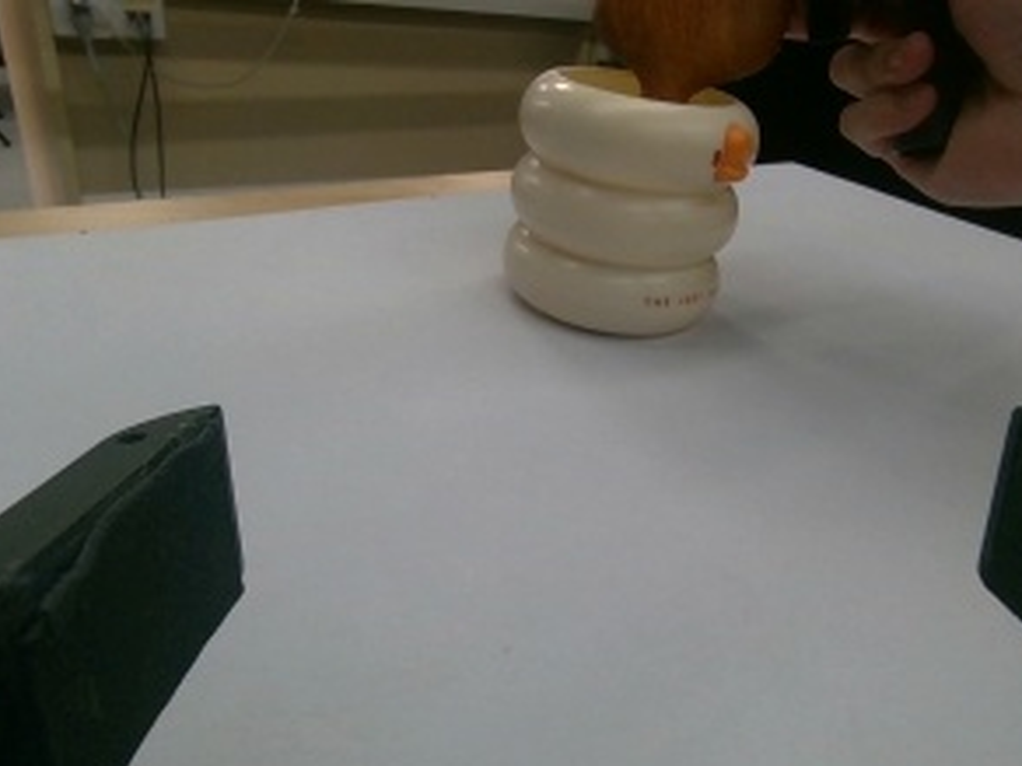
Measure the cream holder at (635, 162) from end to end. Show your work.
Actual span ~ 9.6 cm
Edges: (593, 330), (645, 98)
Span in pixels = sqrt((645 - 593)**2 + (330 - 98)**2) = 238 px
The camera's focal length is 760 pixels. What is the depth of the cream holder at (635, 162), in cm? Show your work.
Distance = focal length * actual span / span in pixels = 760 * 9.6 / 238 = 30.7 cm
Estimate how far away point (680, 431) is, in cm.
28.4
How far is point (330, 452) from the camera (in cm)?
24.7
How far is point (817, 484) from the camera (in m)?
0.266
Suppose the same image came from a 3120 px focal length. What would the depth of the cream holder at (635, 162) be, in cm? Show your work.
Distance = focal length * actual span / span in pixels = 3120 * 9.6 / 238 = 125.8 cm
